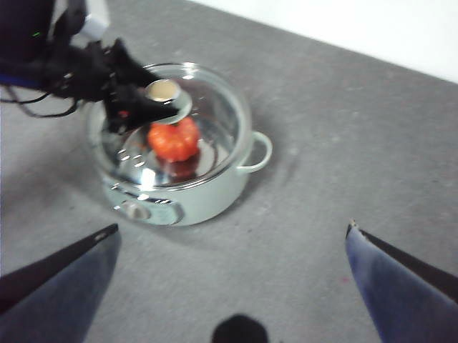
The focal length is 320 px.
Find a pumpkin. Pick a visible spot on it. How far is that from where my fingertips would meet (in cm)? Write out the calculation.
Where the fingertips would meet: pixel (234, 232), depth ≈ 13.4 cm
Pumpkin: pixel (173, 139), depth ≈ 49.3 cm
Forward = object depth − fingertip depth = 49.3 − 13.4 = 35.9 cm
Right of the fingertips ≈ -9.3 cm
Down from the fingertips ≈ -7.3 cm
Distance = √(forward² + right² + down²) = √(35.9² + (-9.3)² + (-7.3)²) = 37.8 cm
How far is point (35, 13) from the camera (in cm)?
30.1
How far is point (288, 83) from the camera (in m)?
0.717
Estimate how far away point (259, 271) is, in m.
0.494
